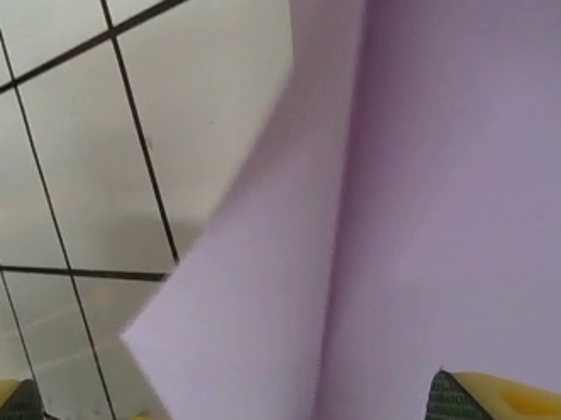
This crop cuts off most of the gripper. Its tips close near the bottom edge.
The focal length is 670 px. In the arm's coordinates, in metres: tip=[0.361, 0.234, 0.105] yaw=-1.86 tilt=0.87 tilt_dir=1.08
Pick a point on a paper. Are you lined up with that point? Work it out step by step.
Paper: pixel (494, 217)
Where the gripper would land if lowered straight down: (541, 229)
Offset right in the picture ≈ -0.011 m
Offset up in the picture ≈ 0.000 m
Picture right, in the arm's axes = (cos(yaw), sin(yaw)) = (cos(-1.86), sin(-1.86)) = (-0.285, -0.958)
Picture up, in the arm's axes = (-sin(yaw), cos(yaw)) = (0.958, -0.285)
Move = offset right × picture right + offset up × picture up = -0.011 × (-0.285, -0.958) + 0.000 × (0.958, -0.285) = (0.003, 0.011) m
Goal = tip + move = (0.361, 0.234) + (0.003, 0.011) = (0.364, 0.245) m
Distance to move = √(0.003² + 0.011²) = 0.011 m
Lined up (within 0.02 m)? 0.011 < 0.02, so yes
